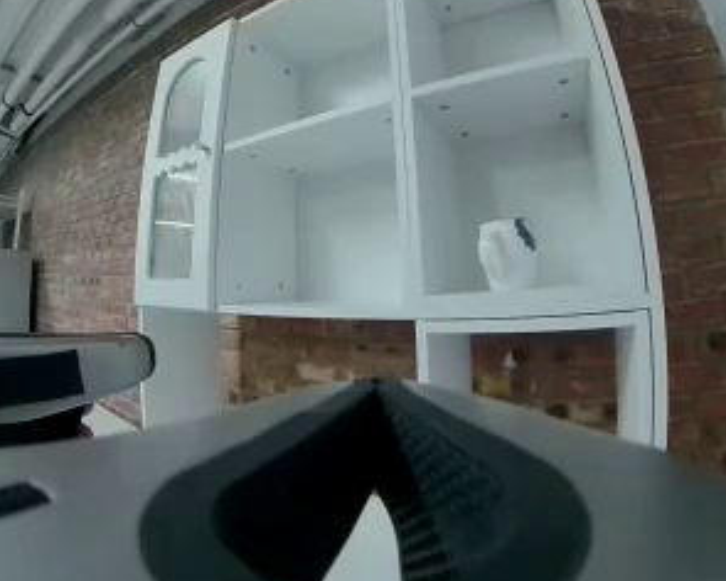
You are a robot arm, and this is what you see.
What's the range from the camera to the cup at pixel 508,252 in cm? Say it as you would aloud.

forty-seven centimetres

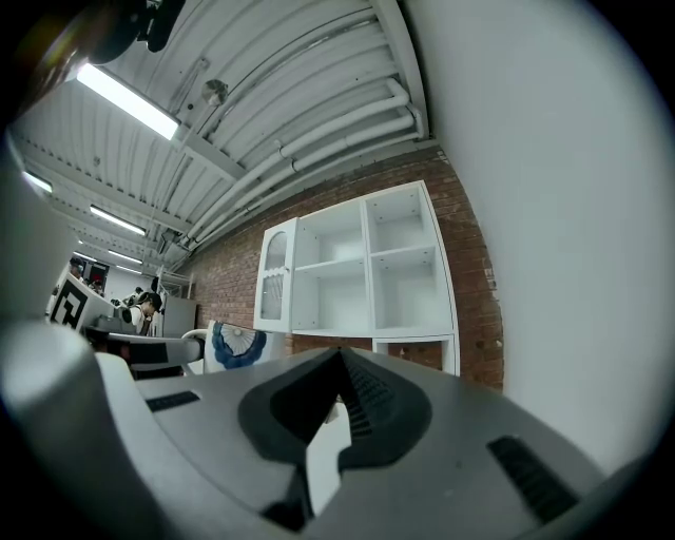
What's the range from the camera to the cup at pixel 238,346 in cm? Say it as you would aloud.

thirteen centimetres

